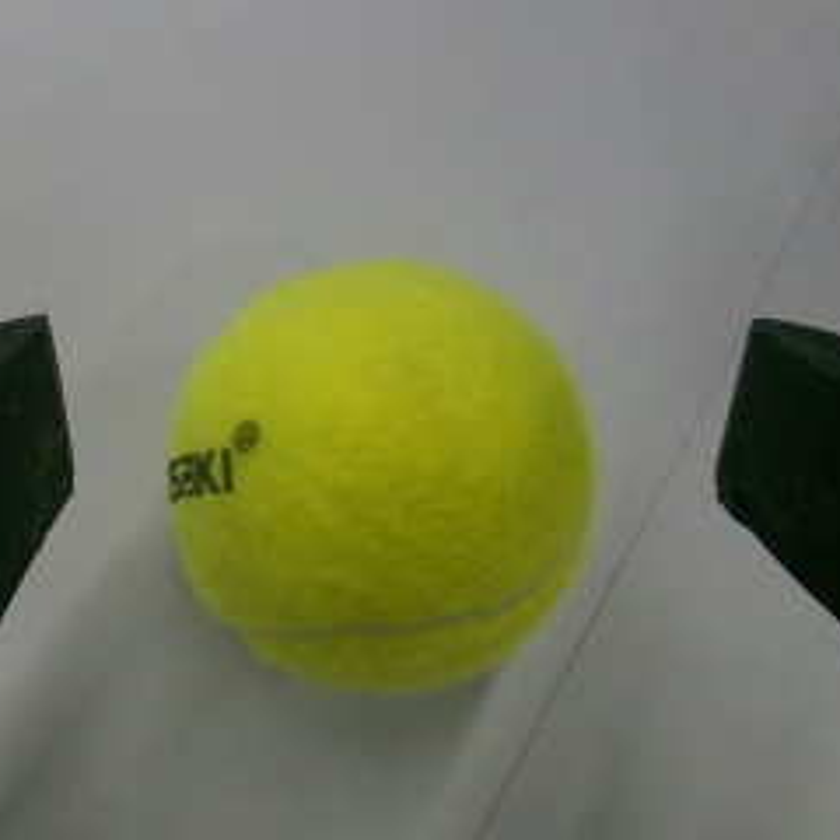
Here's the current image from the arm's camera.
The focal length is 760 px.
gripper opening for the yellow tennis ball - 0.059 meters.
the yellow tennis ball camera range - 0.090 meters.
